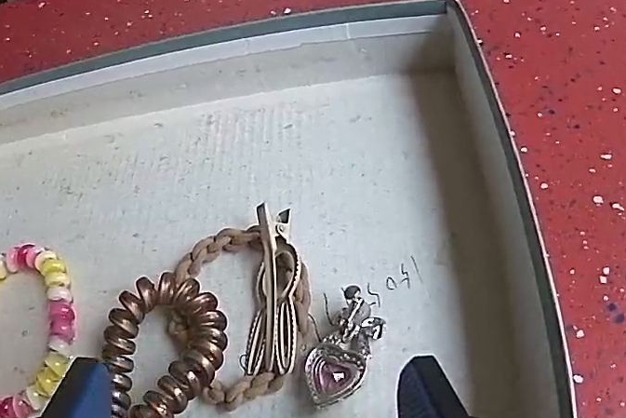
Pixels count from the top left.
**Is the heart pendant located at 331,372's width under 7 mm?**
No.

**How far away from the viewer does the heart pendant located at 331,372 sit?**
15.8 cm.

